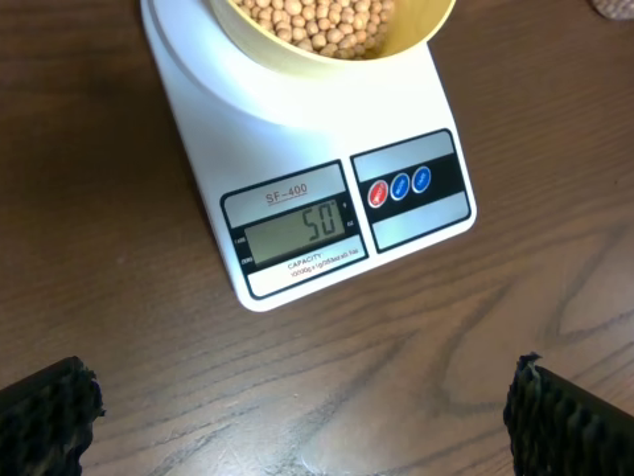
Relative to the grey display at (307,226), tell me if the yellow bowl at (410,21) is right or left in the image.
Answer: right
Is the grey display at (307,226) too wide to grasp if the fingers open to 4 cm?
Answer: no
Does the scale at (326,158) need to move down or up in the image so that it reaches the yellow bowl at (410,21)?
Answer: up
